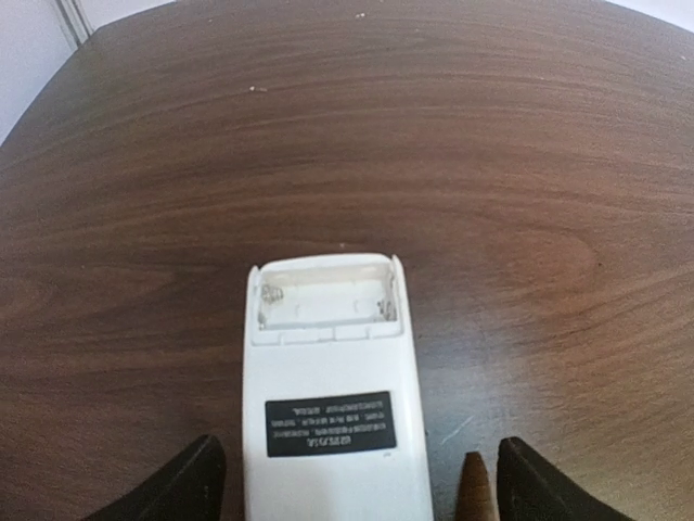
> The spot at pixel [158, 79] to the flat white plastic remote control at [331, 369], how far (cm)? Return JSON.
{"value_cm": 26.7}
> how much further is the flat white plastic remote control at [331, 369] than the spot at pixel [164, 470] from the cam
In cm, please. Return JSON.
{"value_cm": 3.7}
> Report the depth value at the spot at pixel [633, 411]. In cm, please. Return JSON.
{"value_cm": 10.8}
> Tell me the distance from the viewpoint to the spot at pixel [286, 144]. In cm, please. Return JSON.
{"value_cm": 18.1}
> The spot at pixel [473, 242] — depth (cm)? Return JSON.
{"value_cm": 14.7}
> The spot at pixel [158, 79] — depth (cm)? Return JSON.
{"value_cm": 23.4}
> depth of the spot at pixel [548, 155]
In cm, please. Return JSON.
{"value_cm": 17.4}
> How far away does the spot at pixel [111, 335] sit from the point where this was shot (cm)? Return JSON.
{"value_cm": 13.1}
